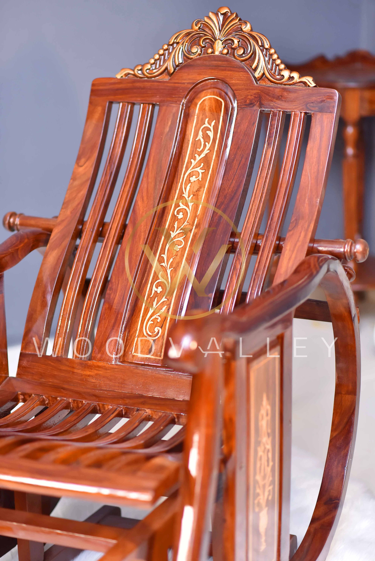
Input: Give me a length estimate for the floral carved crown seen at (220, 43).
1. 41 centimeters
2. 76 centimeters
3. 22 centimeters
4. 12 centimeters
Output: 1
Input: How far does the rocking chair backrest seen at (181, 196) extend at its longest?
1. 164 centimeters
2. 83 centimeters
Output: 2
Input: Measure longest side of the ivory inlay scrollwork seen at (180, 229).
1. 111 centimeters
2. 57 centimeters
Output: 2
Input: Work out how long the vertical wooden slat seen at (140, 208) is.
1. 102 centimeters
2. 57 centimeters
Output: 2
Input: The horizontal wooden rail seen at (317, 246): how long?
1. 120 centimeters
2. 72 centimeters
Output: 2
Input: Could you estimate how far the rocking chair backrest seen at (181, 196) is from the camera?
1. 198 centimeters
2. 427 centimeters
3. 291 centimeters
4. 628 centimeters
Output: 1
